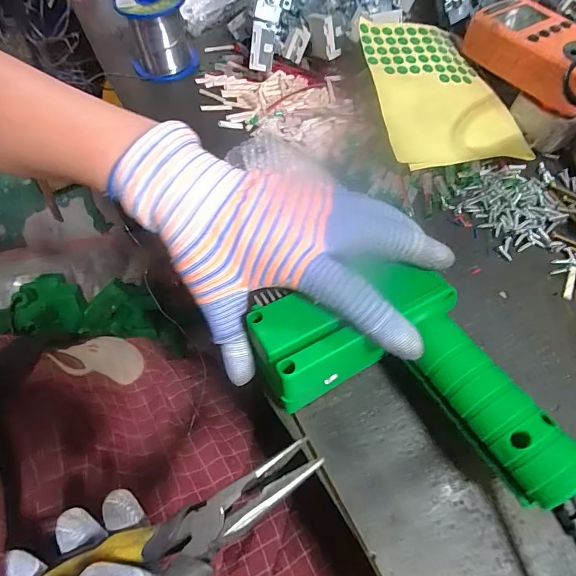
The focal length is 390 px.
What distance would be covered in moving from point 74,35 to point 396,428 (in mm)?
568

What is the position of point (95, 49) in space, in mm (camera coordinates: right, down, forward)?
(-226, -281, 464)

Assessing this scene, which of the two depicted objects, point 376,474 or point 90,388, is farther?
point 90,388

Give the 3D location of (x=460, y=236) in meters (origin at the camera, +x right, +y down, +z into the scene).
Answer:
(0.134, -0.040, 0.305)

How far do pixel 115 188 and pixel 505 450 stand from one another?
228 mm

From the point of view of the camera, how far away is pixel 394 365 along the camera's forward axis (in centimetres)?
24.9

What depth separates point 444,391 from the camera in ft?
0.668

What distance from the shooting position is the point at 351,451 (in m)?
0.229

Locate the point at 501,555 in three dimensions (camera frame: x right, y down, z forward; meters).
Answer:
(0.111, 0.139, 0.205)

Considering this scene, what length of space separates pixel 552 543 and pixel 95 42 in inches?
24.05

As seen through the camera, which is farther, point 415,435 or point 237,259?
point 415,435

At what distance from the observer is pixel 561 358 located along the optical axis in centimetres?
25.9

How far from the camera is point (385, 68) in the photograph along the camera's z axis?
0.345 meters

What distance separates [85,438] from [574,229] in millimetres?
386

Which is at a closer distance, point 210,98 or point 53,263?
point 210,98

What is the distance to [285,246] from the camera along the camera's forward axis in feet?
0.667

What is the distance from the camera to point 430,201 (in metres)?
0.317

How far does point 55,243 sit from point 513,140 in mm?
1271

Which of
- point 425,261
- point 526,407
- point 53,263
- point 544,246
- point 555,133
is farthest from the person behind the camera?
point 53,263

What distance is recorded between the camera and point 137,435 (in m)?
0.311

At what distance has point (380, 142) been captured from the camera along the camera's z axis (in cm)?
33.9

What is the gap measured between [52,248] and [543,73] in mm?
1287

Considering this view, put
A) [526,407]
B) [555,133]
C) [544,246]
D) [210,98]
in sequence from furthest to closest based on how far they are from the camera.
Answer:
[210,98]
[555,133]
[544,246]
[526,407]
